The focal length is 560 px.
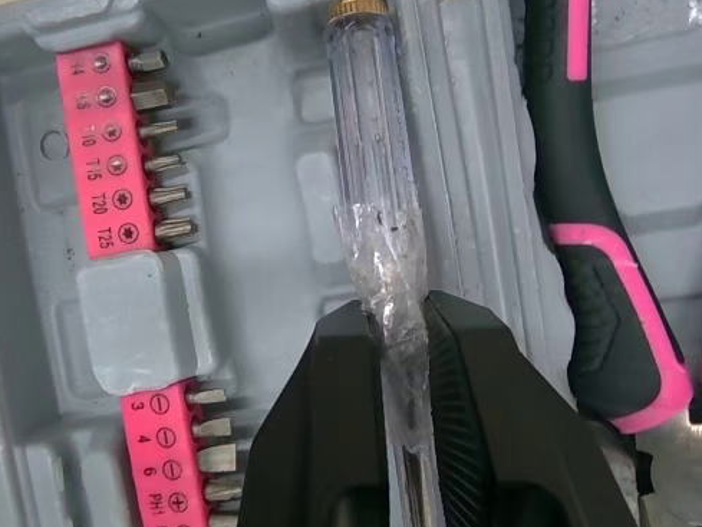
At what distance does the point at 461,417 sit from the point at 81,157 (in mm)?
102

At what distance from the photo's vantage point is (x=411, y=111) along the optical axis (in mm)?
115

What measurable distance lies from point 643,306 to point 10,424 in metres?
0.143

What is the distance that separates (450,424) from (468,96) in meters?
0.067

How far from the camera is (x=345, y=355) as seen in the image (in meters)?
0.076

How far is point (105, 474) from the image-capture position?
0.133 m

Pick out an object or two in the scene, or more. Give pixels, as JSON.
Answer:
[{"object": "clear-handled screwdriver", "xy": [373, 160]}]

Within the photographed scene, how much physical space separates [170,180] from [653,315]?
0.107 m

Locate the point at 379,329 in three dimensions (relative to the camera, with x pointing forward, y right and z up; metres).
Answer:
(0.094, 0.005, -0.011)

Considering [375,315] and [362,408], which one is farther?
[375,315]

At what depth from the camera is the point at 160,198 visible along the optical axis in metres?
0.126

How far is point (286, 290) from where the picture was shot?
128mm

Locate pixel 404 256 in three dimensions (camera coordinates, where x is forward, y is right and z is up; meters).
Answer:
(0.099, 0.009, 0.001)

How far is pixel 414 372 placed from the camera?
9.5cm

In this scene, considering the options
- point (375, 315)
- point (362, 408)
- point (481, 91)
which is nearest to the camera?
point (362, 408)

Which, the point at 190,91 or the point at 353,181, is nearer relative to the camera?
the point at 353,181

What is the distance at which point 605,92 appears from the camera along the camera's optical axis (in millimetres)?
117

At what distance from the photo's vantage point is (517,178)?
0.113 m
